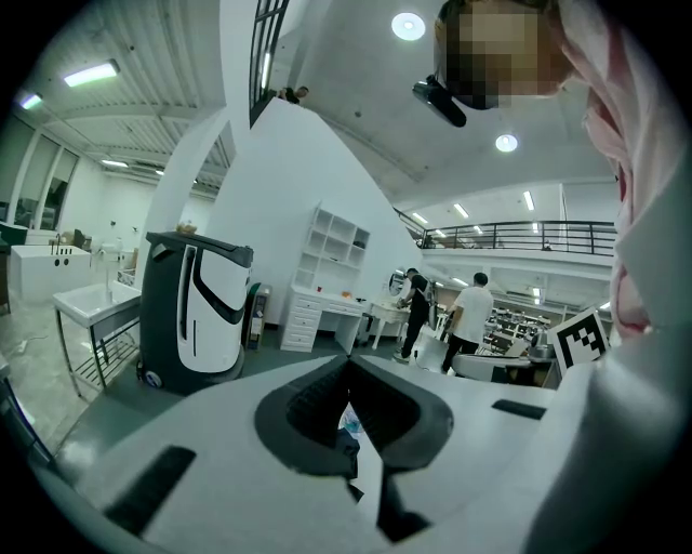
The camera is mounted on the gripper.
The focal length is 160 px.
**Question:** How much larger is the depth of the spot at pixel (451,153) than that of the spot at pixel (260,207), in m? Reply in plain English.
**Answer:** 1.96 m farther.

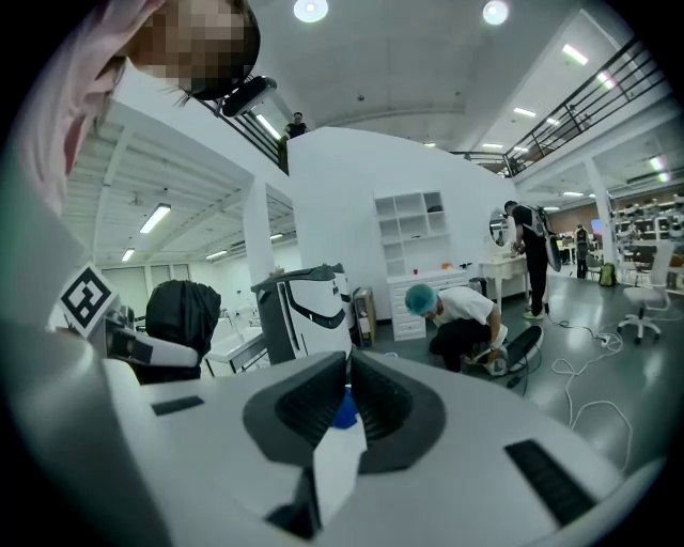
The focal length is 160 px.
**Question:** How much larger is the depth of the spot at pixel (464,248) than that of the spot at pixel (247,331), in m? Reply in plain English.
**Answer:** 0.53 m farther.

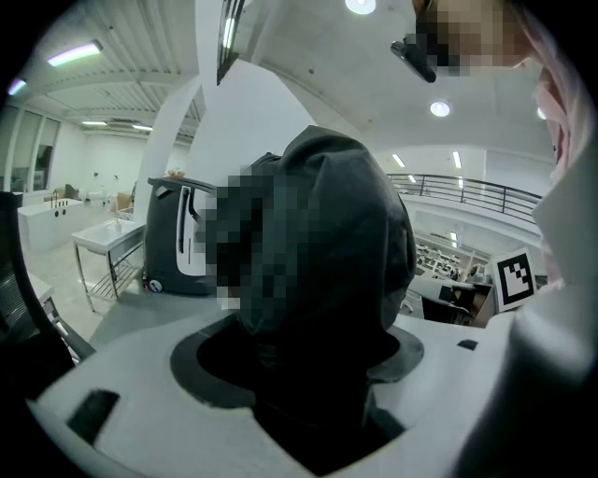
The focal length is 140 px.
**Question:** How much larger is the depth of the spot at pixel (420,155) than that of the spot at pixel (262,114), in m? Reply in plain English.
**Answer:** 2.14 m farther.

